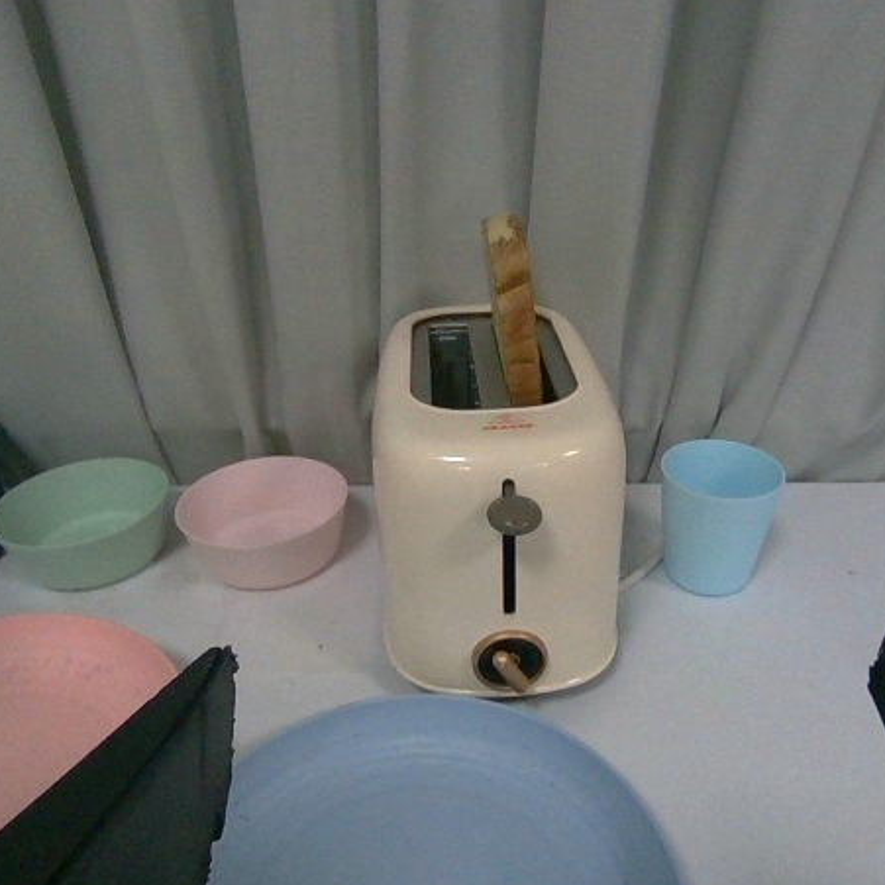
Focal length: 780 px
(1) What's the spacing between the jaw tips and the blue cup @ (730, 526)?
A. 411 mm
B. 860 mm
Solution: A. 411 mm
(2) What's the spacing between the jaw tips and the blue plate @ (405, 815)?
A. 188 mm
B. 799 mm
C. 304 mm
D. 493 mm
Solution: C. 304 mm
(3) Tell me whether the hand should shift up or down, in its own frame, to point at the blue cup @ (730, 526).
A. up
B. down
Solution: B. down
